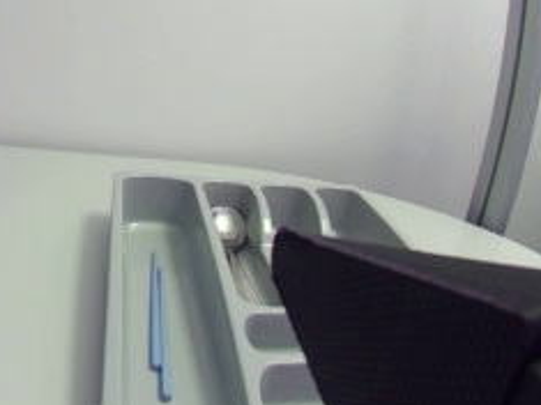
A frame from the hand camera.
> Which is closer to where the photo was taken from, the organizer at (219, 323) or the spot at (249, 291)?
organizer at (219, 323)
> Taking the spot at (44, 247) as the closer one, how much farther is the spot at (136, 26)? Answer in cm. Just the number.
25.3
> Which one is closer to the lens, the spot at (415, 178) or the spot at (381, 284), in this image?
spot at (381, 284)
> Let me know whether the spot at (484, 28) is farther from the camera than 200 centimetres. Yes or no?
No
